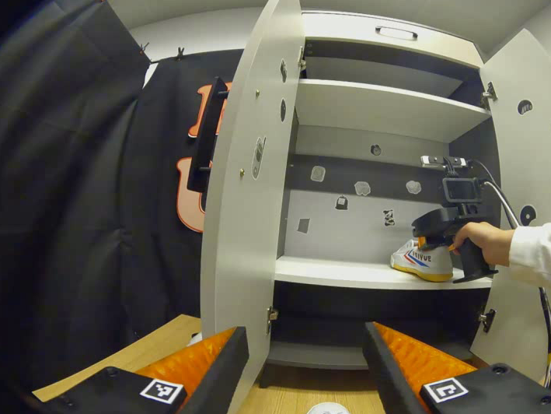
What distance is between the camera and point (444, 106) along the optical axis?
43.2cm

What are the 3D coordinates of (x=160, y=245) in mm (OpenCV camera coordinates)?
(-483, 175, 948)

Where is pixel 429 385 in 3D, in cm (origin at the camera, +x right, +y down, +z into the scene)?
(5.5, 7.6, 5.5)

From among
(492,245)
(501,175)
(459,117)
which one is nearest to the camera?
(492,245)

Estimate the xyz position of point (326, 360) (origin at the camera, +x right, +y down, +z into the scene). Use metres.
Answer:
(0.091, 0.345, 0.397)

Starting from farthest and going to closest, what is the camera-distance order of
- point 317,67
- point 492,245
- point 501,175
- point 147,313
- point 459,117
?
point 147,313 > point 317,67 > point 459,117 > point 501,175 > point 492,245

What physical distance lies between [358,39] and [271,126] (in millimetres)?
420

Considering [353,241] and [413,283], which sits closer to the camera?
[413,283]

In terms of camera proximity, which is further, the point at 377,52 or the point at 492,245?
the point at 377,52

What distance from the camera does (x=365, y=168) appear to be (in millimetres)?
686

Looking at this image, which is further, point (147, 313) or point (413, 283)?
point (147, 313)

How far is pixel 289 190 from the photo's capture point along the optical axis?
0.694m

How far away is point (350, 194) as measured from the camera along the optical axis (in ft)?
2.268

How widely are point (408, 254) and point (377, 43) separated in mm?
578

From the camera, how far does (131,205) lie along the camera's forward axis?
2.857 ft

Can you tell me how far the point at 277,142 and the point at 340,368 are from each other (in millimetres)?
479

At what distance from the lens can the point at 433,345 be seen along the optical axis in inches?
15.87

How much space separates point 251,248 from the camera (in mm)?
279

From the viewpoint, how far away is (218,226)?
18.8 cm

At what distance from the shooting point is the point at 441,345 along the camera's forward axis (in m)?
0.393

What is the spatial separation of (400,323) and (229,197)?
641 millimetres

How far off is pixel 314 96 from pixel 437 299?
73.8 cm

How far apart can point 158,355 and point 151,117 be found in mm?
1001
